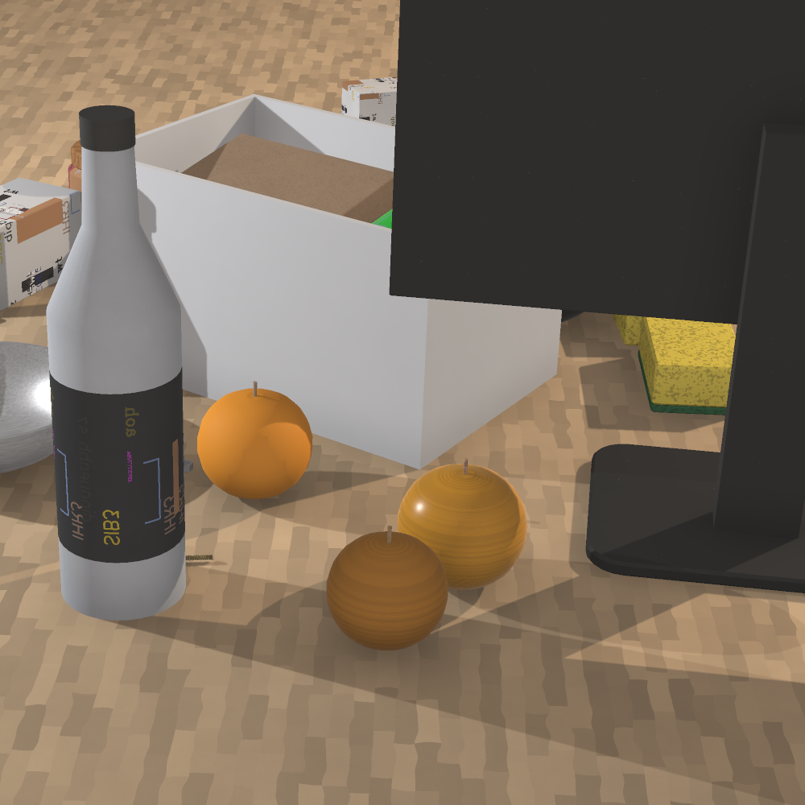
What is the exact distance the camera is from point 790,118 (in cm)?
106.9

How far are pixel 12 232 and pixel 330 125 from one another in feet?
0.908

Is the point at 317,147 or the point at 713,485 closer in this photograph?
the point at 713,485

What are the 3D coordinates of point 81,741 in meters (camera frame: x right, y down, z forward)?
(-0.172, 0.182, 0.954)

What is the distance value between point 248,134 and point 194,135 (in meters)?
0.072

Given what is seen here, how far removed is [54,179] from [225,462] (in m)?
0.703

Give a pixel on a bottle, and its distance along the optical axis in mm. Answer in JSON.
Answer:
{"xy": [116, 395], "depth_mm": 995}

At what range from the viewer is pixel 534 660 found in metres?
1.039

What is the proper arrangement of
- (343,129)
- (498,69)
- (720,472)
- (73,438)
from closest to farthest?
1. (73,438)
2. (498,69)
3. (720,472)
4. (343,129)

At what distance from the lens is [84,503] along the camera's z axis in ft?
3.376

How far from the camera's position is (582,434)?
130.6cm

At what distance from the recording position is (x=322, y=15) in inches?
95.19

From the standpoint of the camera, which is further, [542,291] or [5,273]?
[5,273]

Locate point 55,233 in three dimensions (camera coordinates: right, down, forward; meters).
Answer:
(-0.295, -0.144, 1.512)

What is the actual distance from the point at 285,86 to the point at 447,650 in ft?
3.897

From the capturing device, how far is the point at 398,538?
1030 millimetres

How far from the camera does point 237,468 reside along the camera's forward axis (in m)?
1.162

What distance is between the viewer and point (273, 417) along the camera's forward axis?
1.166m
